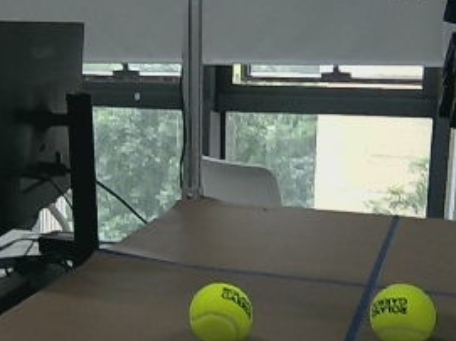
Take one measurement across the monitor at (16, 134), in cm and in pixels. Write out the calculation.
Physical size ≈ 30.5 cm
Edges: (15, 226), (19, 22)
Apparent size = √((19 − 15)² + (226 − 22)²) = 204 px
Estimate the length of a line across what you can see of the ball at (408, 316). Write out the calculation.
Physical size ≈ 6.8 cm
Edges: (369, 316), (434, 316)
Apparent size = 434 − 369 = 65 px
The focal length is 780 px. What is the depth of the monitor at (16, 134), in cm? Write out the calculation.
Distance = focal length × physical size ÷ apparent size = 780 × 30.5 ÷ 204 = 116.6 cm
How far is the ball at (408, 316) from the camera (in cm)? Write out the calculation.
Distance = focal length × physical size ÷ apparent size = 780 × 6.8 ÷ 65 = 81.6 cm
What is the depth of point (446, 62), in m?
0.890
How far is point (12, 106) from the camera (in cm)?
113.9
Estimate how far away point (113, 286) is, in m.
1.029
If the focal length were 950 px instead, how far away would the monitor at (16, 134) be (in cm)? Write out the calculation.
Distance = focal length × physical size ÷ apparent size = 950 × 30.5 ÷ 204 = 142.0 cm
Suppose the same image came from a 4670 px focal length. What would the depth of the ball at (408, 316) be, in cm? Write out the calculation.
Distance = focal length × physical size ÷ apparent size = 4670 × 6.8 ÷ 65 = 488.6 cm
